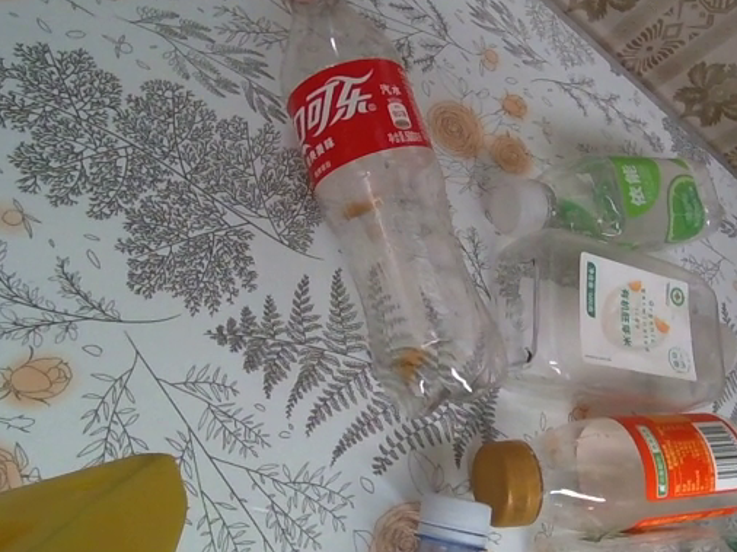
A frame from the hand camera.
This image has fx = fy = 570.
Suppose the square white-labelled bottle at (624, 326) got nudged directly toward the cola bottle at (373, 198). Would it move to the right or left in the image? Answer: left
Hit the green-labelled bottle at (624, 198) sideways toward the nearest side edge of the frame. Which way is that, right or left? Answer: right
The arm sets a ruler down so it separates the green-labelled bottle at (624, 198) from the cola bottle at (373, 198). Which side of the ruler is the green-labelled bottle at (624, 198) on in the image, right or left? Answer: right
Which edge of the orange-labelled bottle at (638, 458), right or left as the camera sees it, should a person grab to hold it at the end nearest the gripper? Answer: left
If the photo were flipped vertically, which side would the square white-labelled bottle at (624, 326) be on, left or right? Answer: right
